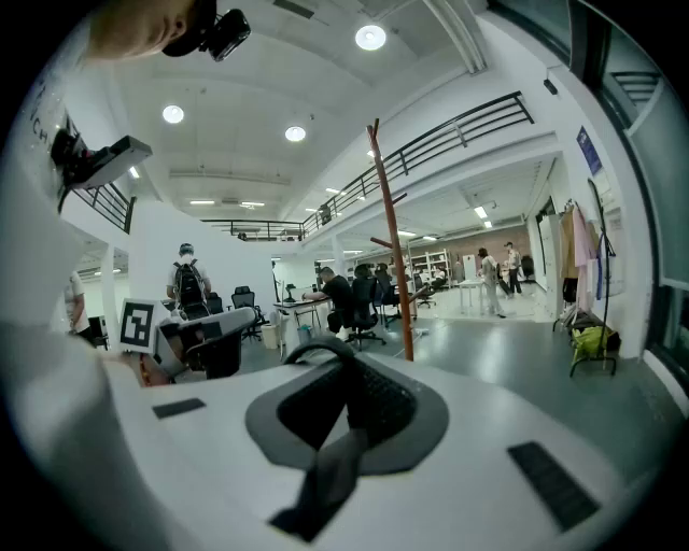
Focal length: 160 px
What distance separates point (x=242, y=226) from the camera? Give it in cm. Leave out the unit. 548.4
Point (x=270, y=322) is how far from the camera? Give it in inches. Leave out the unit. 104.2
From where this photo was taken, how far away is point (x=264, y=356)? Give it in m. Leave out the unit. 2.272
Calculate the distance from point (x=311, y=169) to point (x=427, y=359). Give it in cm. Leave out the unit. 640.2
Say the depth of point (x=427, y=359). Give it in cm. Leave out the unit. 168.3
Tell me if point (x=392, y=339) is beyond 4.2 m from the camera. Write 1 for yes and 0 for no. 0
